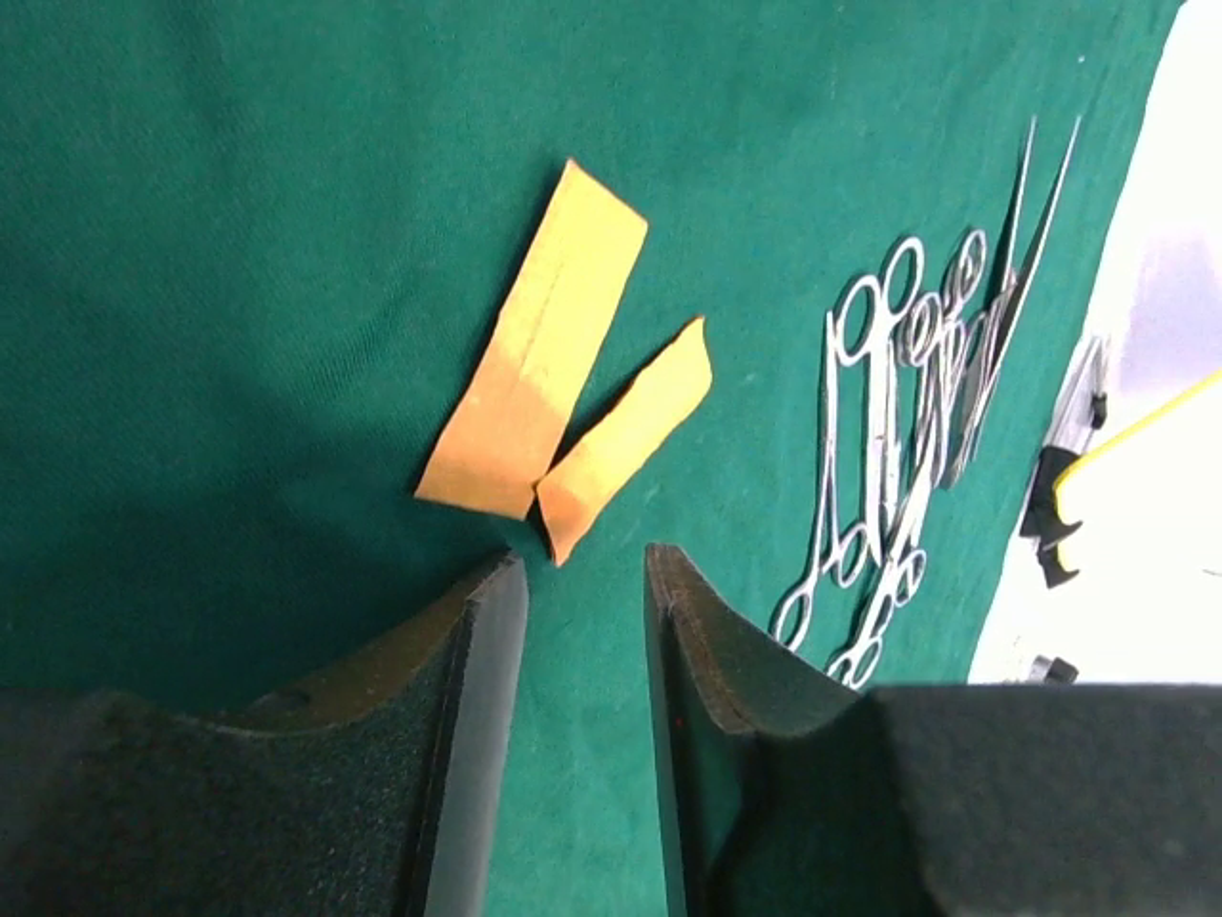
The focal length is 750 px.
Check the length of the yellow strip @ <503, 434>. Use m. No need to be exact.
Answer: I'd guess 0.06m.
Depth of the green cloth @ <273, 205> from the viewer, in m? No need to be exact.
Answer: Its depth is about 0.09m.
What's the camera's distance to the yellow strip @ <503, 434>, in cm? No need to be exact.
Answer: It's about 13cm away.
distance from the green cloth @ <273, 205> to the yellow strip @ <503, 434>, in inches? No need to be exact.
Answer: ~2in
